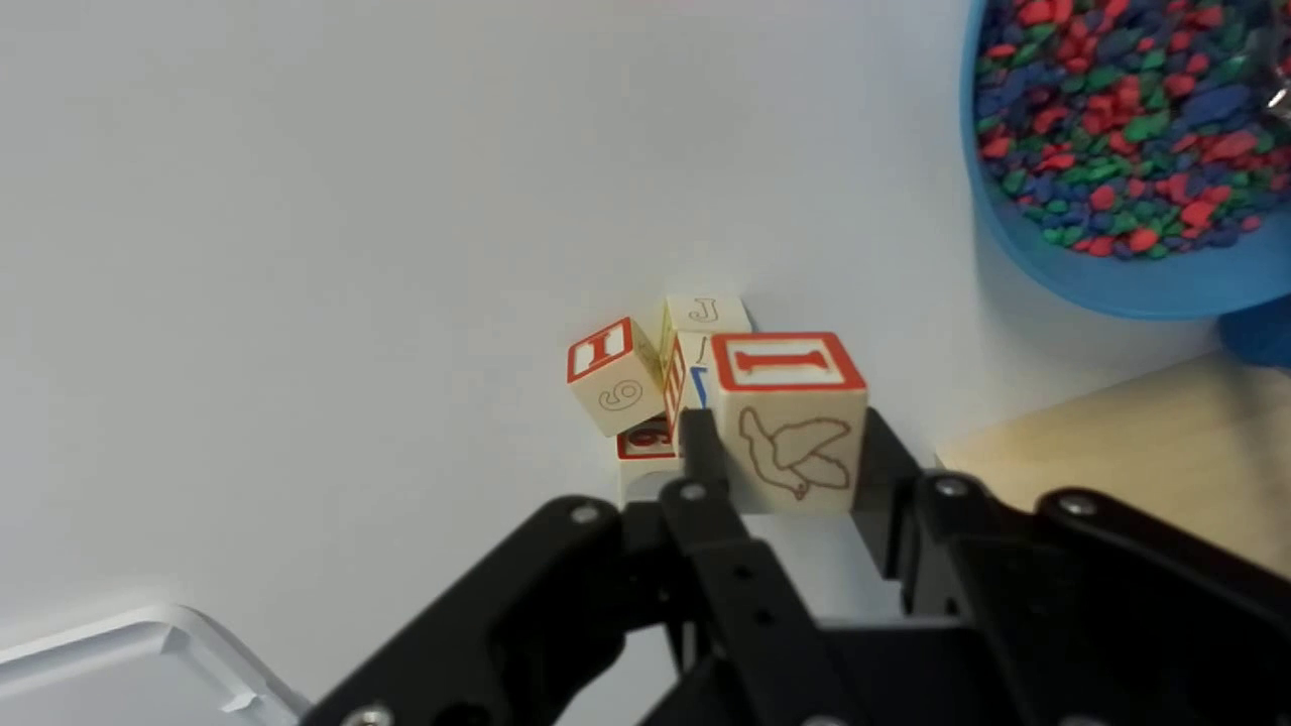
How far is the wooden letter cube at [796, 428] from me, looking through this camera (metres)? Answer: ~0.153 metres
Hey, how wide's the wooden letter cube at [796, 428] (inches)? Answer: ~1.2 inches
